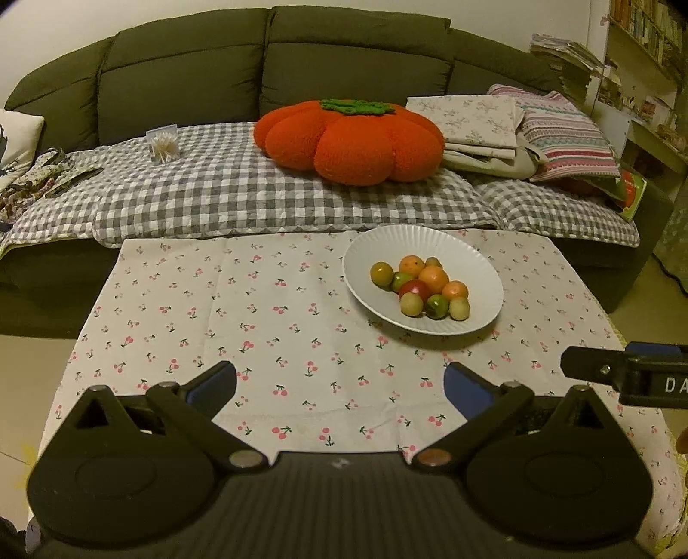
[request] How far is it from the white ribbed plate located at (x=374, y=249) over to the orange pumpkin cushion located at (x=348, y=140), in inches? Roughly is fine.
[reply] 7in
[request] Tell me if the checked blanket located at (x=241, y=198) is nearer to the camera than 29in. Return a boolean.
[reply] true
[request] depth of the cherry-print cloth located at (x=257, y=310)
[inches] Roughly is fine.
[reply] 15in
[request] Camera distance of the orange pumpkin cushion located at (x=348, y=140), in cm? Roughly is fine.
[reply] 46cm
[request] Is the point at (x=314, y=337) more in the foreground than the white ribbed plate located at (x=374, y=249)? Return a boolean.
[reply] true
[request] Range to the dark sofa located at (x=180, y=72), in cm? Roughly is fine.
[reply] 72cm
